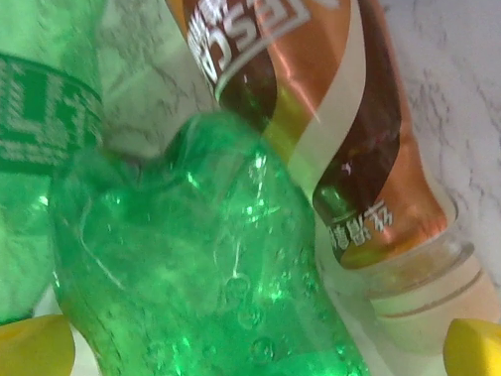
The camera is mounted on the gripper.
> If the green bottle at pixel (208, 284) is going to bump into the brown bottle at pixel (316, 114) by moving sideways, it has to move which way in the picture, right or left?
Right.
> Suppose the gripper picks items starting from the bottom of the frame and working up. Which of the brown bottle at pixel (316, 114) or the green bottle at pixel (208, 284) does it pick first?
The green bottle.
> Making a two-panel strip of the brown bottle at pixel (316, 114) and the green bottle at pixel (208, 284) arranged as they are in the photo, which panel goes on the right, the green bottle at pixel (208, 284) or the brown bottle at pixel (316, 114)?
The brown bottle.
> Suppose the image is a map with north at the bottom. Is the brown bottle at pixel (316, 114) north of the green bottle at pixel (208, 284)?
No.
